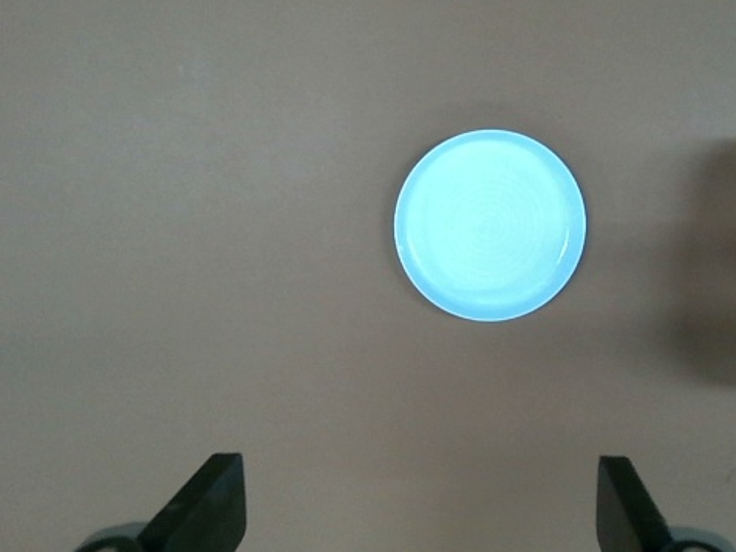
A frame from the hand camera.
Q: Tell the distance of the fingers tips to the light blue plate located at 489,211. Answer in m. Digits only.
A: 0.446
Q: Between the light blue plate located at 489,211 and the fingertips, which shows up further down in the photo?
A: the fingertips
